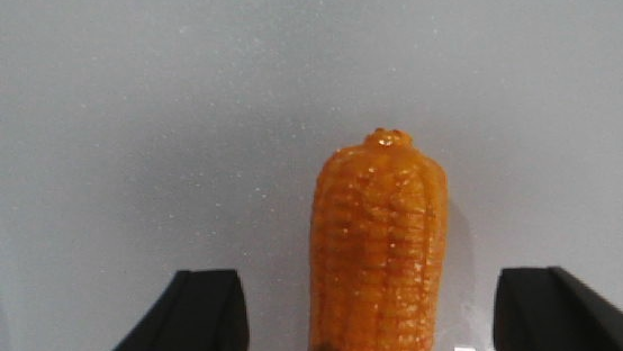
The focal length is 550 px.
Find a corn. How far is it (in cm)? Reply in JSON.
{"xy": [380, 192], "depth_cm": 16.6}
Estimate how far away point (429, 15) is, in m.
0.215
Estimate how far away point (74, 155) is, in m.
0.220
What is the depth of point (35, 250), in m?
0.218
